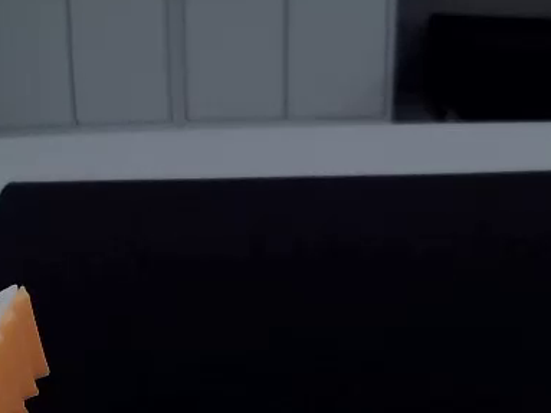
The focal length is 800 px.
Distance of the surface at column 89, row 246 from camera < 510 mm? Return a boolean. false
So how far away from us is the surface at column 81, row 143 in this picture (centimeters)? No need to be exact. 108 cm, roughly.
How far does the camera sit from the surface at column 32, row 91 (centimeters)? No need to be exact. Depth: 356 cm.
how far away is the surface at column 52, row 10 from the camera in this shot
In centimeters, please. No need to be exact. That's 342 cm.
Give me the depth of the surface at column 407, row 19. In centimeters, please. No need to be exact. The surface at column 407, row 19 sits about 397 cm away.
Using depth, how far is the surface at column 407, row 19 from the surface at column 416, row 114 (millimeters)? It comes to 505 mm.
